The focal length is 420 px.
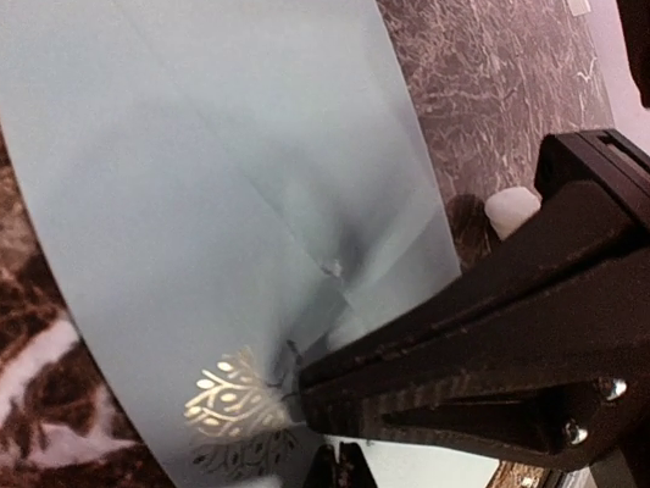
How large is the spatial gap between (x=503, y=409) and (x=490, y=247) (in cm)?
8.3

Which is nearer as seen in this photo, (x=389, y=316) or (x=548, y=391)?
(x=548, y=391)

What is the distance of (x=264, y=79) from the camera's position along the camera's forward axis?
0.296 feet

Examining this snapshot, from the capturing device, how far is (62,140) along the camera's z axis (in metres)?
0.062

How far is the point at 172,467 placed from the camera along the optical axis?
0.071 m

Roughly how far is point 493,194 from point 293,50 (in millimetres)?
109

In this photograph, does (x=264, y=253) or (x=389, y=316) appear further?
(x=389, y=316)

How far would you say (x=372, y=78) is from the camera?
11.6cm

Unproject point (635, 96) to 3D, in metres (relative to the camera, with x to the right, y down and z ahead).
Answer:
(0.451, -0.212, 0.465)

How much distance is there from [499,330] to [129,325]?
6.6 cm

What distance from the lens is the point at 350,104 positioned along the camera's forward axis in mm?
108

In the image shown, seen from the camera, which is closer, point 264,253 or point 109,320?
point 109,320

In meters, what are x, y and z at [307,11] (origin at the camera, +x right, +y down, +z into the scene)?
(-0.005, -0.062, 0.100)

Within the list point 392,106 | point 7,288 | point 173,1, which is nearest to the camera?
point 7,288

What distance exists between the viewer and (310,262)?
0.319 ft

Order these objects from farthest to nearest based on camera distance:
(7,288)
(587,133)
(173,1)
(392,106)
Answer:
(392,106) → (587,133) → (173,1) → (7,288)

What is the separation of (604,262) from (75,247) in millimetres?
95

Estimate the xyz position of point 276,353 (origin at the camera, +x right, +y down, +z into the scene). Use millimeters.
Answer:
(-11, 24, 89)

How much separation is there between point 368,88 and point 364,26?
0.070 ft

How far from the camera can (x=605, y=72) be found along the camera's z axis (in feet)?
1.544

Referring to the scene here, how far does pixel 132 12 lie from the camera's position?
0.228 ft

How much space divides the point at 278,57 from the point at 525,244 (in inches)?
2.76

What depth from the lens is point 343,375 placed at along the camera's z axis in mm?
81
